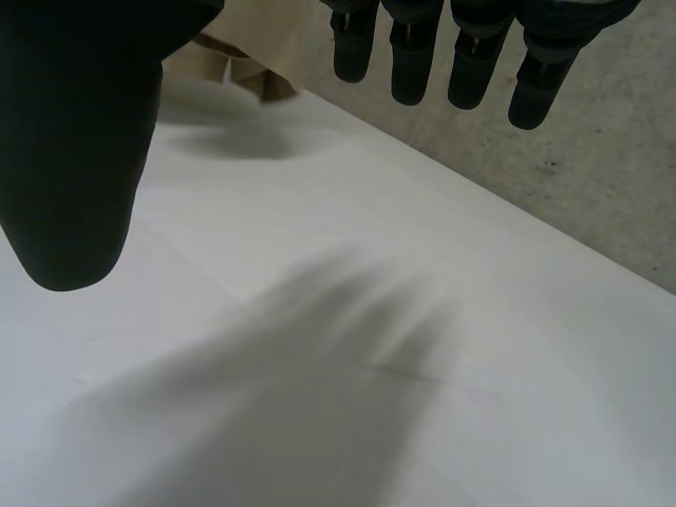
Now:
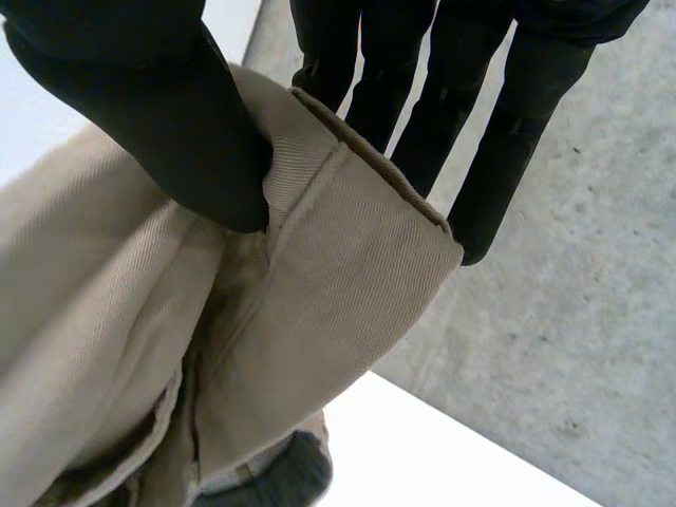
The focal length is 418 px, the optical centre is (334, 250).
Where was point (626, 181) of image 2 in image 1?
out of view
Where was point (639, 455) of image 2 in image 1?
[605, 186]
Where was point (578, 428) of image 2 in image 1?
[556, 166]
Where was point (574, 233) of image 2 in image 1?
out of view
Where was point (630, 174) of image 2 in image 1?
out of view
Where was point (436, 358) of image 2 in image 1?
[433, 108]
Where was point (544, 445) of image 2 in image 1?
[522, 184]
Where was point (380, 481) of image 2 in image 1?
[361, 166]
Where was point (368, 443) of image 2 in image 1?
[355, 150]
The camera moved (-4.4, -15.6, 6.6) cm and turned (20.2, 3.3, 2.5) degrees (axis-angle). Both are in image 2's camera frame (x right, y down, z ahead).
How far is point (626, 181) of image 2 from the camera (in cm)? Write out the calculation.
Match in image 1: out of view, so can't triangulate
Depth by eye ≈ 53.8 cm
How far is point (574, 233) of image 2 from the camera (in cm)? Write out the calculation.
Match in image 1: out of view, so can't triangulate
Depth by eye ≈ 56.3 cm
